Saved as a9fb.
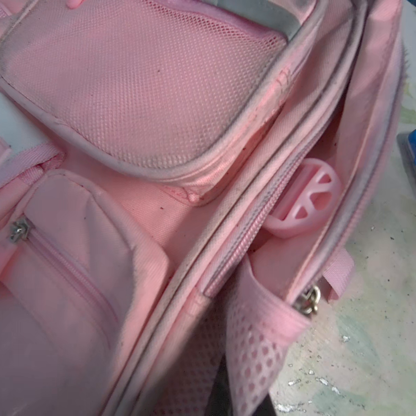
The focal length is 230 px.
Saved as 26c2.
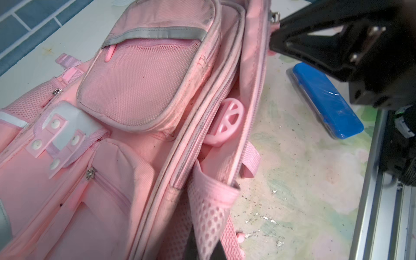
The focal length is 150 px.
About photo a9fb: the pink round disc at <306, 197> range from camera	83 mm
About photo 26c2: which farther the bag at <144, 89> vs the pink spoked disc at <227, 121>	the bag
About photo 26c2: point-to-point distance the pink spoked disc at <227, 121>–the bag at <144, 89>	95 mm
